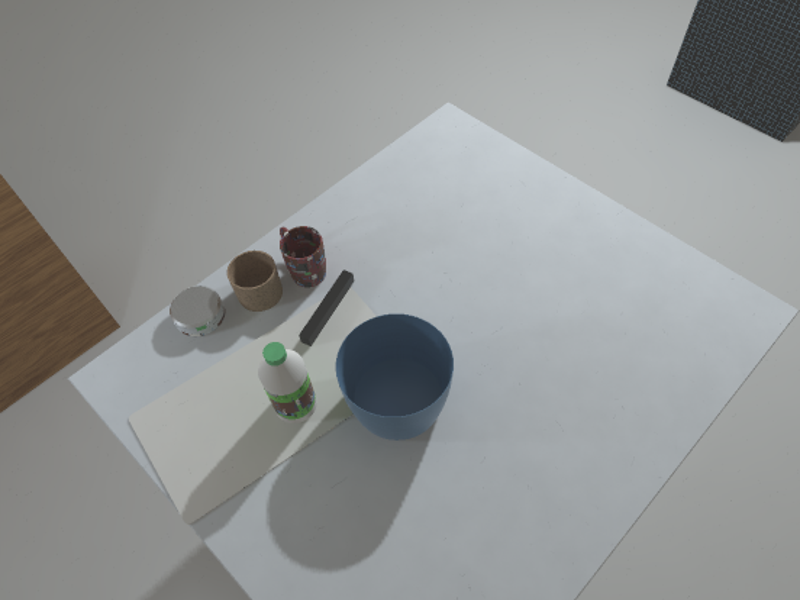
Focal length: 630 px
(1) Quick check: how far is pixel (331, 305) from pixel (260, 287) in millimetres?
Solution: about 118 millimetres
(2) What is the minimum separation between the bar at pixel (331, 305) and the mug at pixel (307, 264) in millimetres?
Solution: about 29 millimetres
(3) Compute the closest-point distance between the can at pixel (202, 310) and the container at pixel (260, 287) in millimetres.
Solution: about 25 millimetres
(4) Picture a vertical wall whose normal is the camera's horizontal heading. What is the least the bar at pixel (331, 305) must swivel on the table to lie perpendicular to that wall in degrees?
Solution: about 30°
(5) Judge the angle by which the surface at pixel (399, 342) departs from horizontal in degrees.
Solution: about 81°
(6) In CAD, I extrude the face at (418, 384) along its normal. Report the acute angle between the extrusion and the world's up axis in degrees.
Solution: about 0°
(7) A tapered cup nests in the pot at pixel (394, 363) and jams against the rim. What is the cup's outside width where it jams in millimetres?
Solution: about 163 millimetres
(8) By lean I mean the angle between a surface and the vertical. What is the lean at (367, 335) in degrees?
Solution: about 4°
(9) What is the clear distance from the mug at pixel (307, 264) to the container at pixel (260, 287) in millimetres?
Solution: about 16 millimetres
